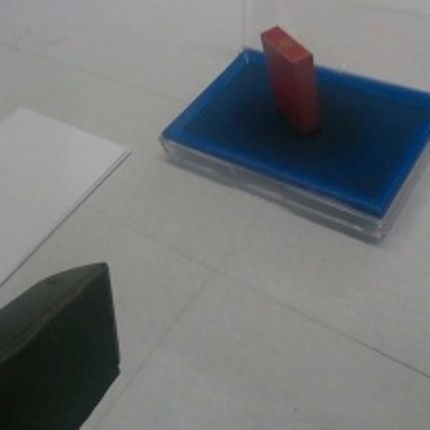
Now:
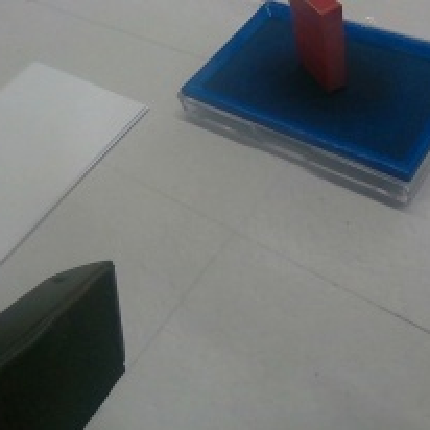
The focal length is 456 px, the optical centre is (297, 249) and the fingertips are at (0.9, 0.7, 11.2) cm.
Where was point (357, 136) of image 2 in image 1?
[332, 175]
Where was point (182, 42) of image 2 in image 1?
[164, 88]
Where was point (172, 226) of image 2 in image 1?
[153, 265]
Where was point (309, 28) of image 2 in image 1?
[283, 75]
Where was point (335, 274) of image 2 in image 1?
[312, 310]
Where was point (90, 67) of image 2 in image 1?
[75, 113]
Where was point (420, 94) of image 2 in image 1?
[391, 135]
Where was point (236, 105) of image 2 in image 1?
[216, 147]
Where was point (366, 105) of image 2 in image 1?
[340, 146]
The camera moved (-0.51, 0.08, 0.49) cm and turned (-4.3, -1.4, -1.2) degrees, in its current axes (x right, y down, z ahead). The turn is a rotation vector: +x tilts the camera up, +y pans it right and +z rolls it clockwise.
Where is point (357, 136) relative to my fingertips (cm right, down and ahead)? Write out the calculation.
Same point in image 1: (332, 175)
Lens distortion: small, but there's too little parallax to triangulate reliably
Depth by eye ≈ 20.9 cm
Right of the camera = (x − centre x) × depth ÷ focal length = (357 − 297) × 20.9 ÷ 456 = 2.8 cm
Down from the camera = (y − centre y) × depth ÷ focal length = (136 − 249) × 20.9 ÷ 456 = -5.2 cm
Offset = (right, down, depth) − fingertips = (2.8, -5.2, 20.9) − (0.9, 0.7, 11.2) = (1.9, -5.9, 9.7) cm
Between the fingers? no
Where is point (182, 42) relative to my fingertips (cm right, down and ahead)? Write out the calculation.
Same point in image 1: (164, 88)
Lens distortion: small
Without the rotation = (164, 88) rotated by (4.3, 1.4, 1.2) degrees = (176, 47)
Parallax in x = 176 − 182 = -6 px, too small to triangulate
Depth by eye ≈ 28.8 cm
Right of the camera = (x − centre x) × depth ÷ focal length = (182 − 297) × 28.8 ÷ 456 = -7.3 cm
Down from the camera = (y − centre y) × depth ÷ focal length = (42 − 249) × 28.8 ÷ 456 = -13.1 cm
Offset = (right, down, depth) − fingertips = (-7.3, -13.1, 28.8) − (0.9, 0.7, 11.2) = (-8.2, -13.8, 17.6) cm
Between the fingers? no
